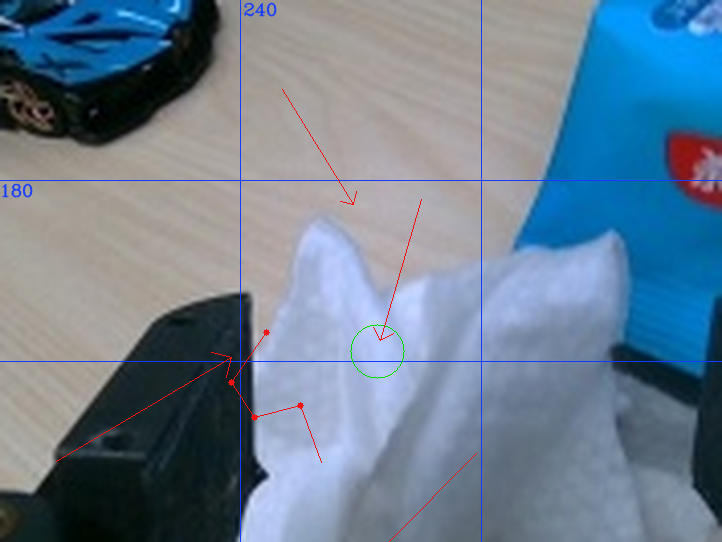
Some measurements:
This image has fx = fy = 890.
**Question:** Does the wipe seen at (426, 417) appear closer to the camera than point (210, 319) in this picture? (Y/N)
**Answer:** N

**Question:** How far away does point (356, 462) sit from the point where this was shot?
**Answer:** 0.142 metres

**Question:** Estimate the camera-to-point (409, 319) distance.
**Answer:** 0.146 metres

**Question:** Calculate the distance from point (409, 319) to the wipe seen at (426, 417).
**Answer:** 0.030 metres

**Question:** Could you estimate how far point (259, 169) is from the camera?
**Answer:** 0.223 metres

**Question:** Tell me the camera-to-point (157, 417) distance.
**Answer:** 0.074 metres

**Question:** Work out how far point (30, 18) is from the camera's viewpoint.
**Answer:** 0.245 metres

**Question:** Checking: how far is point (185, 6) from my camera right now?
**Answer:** 0.248 metres

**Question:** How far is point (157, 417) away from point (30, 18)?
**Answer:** 0.203 metres

